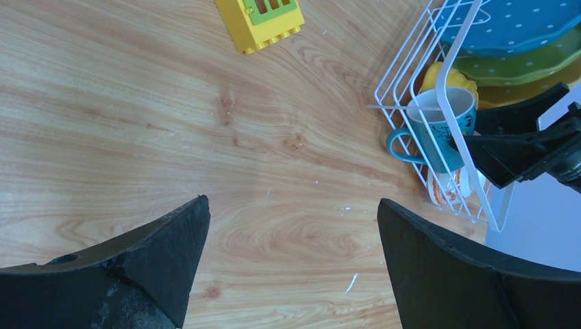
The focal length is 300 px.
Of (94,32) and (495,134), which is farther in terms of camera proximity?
(495,134)

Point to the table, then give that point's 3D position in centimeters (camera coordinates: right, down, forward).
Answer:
(137, 137), at (-12.0, -2.3, 22.4)

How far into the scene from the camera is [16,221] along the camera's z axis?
18.2 centimetres

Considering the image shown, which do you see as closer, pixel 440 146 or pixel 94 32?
pixel 94 32

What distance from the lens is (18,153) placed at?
0.181 metres

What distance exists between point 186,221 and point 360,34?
1.174 feet

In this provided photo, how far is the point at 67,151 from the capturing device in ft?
0.645

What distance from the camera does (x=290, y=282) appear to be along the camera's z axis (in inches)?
13.12

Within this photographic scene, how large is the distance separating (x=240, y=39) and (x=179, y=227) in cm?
20.3

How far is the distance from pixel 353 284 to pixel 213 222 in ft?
0.772

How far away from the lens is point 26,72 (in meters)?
0.181

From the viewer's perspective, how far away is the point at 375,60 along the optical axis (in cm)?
41.0

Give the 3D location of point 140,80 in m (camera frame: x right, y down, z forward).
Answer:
(-0.118, -0.066, 0.223)

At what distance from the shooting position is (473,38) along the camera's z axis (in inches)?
17.12

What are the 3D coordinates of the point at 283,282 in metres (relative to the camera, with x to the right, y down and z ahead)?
(-0.013, 0.127, 0.326)

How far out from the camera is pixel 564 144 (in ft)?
0.968

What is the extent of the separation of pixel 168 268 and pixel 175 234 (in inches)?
0.46
